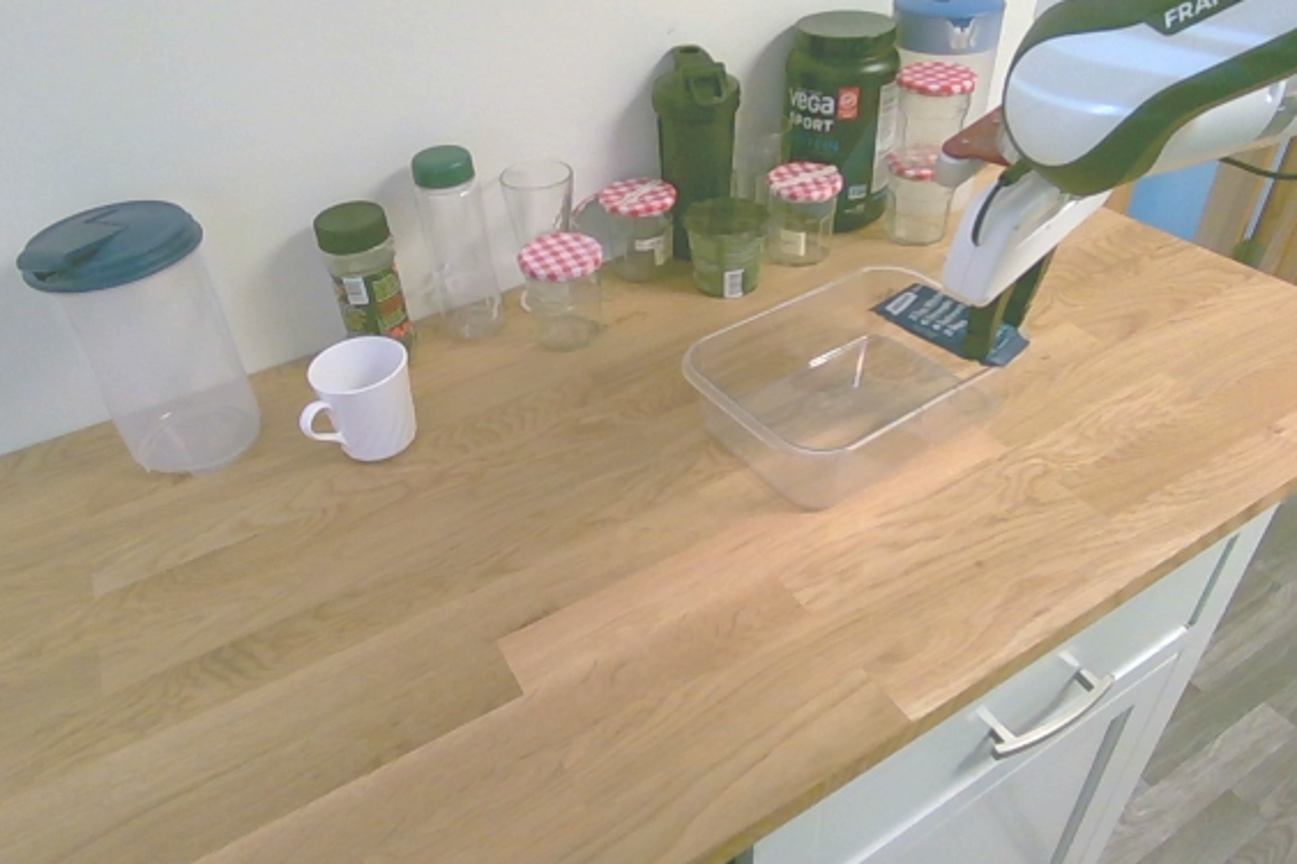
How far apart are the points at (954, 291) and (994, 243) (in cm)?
4.6
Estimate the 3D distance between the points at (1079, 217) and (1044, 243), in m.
0.053
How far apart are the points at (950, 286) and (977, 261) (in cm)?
3.0
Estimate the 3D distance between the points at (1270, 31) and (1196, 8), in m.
0.032
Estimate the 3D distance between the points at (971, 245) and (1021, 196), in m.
0.043
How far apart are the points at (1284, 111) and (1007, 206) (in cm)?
15.2
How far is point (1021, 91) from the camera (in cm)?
47.1
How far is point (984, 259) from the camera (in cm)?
59.4
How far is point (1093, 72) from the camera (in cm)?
43.5
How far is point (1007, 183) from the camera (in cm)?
57.1
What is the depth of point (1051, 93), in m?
0.454
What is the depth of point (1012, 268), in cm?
62.0
